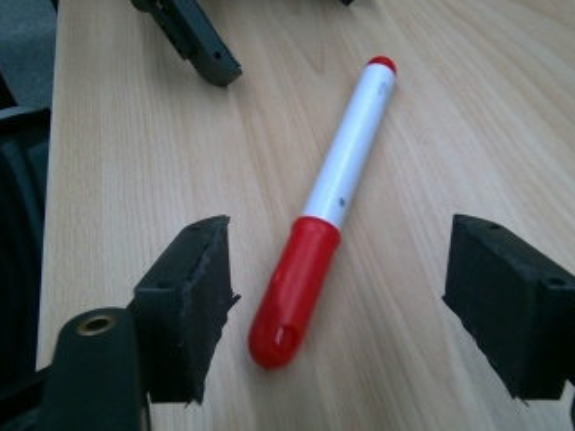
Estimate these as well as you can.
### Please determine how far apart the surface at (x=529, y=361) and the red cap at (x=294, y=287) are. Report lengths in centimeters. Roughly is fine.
6

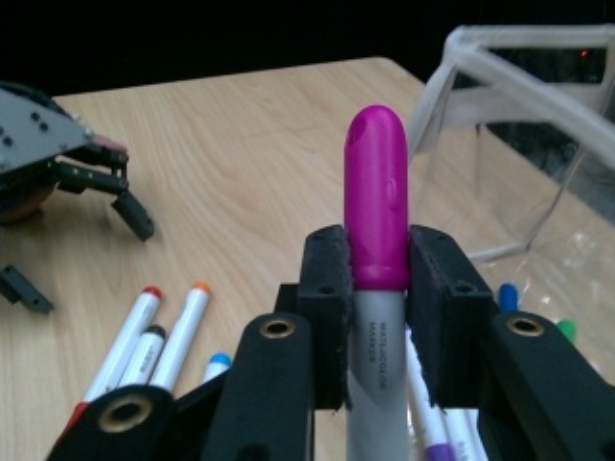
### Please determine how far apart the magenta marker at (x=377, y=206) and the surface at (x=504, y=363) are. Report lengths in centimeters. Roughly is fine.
5

